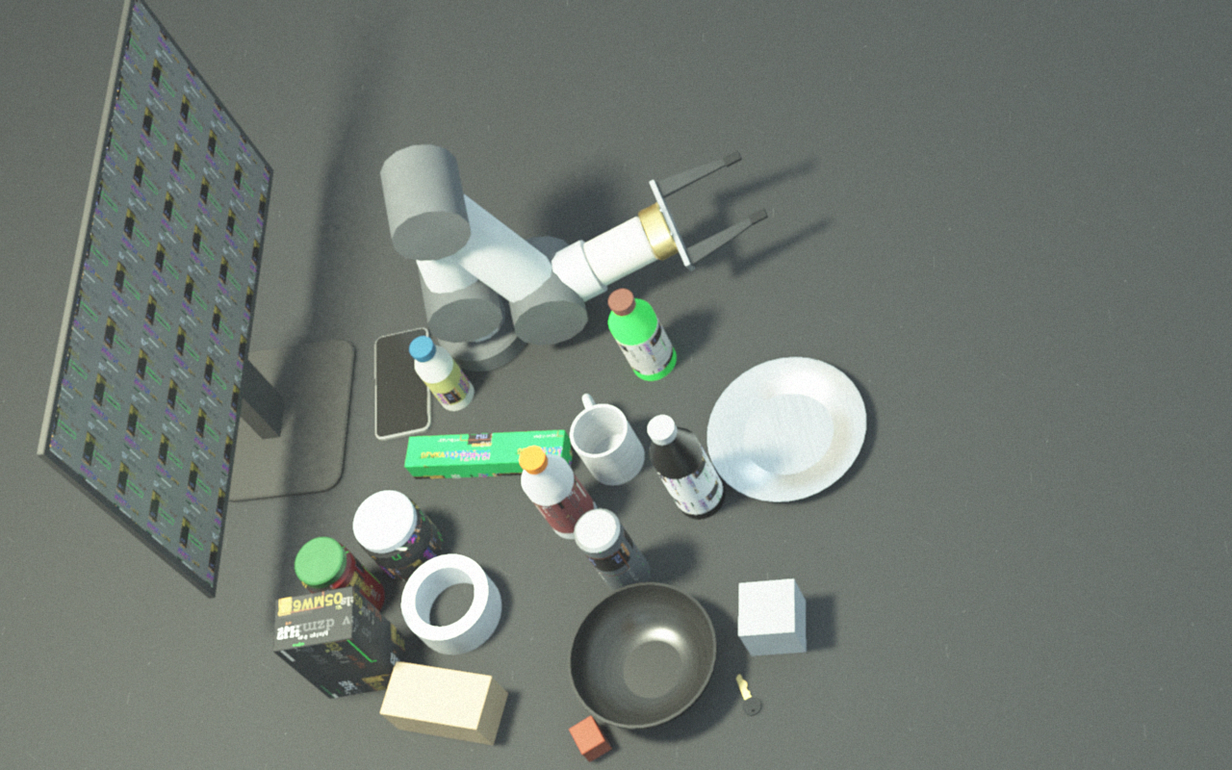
the spot at x=594, y=70 camera range (metres) = 2.64
distance camera to the plate at x=786, y=429 (metres) = 2.28
sensor-to-spot at x=1006, y=152 distance (metres) = 2.38
the jar at x=336, y=570 range from camera (metres) = 2.22
the bowl at x=642, y=655 camera distance (metres) = 2.19
